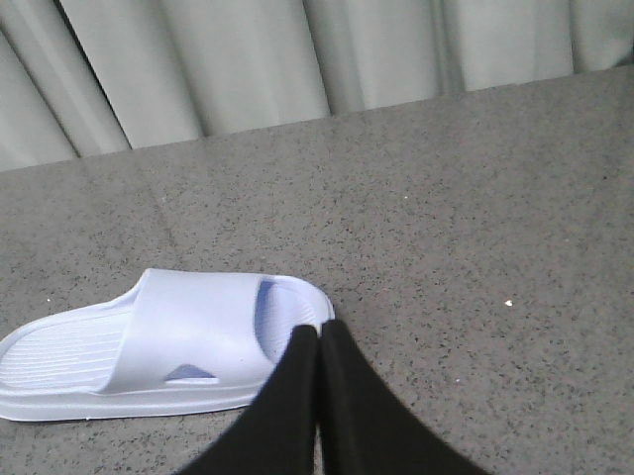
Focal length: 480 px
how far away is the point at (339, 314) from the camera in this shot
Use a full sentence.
Looking through the camera, the point at (339, 314) is about 0.347 metres away.
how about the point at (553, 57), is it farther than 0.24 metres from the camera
Yep.
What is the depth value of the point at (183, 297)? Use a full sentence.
The z-distance from the camera to the point at (183, 297) is 0.313 metres.
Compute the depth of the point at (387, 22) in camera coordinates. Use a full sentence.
The point at (387, 22) is at a depth of 0.543 metres.
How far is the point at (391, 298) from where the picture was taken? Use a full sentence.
From the lens, the point at (391, 298) is about 0.349 metres away.
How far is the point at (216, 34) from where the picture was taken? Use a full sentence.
The camera is separated from the point at (216, 34) by 0.575 metres.
